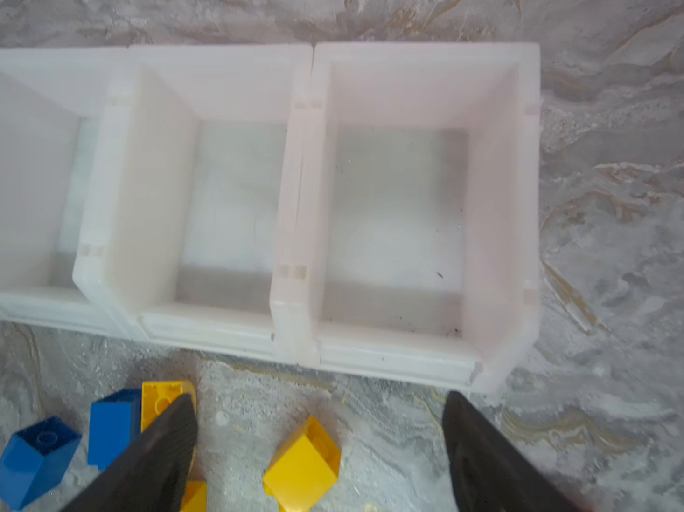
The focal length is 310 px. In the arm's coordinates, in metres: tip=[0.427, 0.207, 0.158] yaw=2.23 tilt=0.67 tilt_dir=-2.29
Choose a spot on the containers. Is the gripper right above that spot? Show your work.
Containers: pixel (395, 354)
Going straight down, the gripper lands at: (339, 356)
Offset right in the image ≈ 0.033 m
Offset up in the image ≈ 0.002 m
Image right, in the arm's axes = (cos(yaw), sin(yaw)) = (cos(2.23), sin(2.23)) = (-0.612, 0.790)
Image up, in the arm's axes = (-sin(yaw), cos(yaw)) = (-0.790, -0.612)
Move = offset right × image right + offset up × image up = 0.033 × (-0.612, 0.790) + 0.002 × (-0.790, -0.612) = (-0.022, 0.025) m
Goal = tip + move = (0.427, 0.207) + (-0.022, 0.025) = (0.405, 0.232) m
Length of the move = √((-0.022)² + 0.025²) = 0.033 m
Lined up (within 0.02 m)? 0.033 ≥ 0.02, so no
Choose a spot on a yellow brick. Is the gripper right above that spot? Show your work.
Yellow brick: pixel (301, 467)
Going straight down, the gripper lands at: (339, 356)
Offset right in the image ≈ -0.026 m
Offset up in the image ≈ -0.066 m
Image right, in the arm's axes = (cos(yaw), sin(yaw)) = (cos(2.23), sin(2.23)) = (-0.612, 0.790)
Image up, in the arm's axes = (-sin(yaw), cos(yaw)) = (-0.790, -0.612)
Move = offset right × image right + offset up × image up = -0.026 × (-0.612, 0.790) + (-0.066) × (-0.790, -0.612) = (0.068, 0.020) m
Goal = tip + move = (0.427, 0.207) + (0.068, 0.020) = (0.495, 0.227) m
Length of the move = √(0.068² + 0.020²) = 0.071 m
Lined up (within 0.02 m)? 0.071 ≥ 0.02, so no
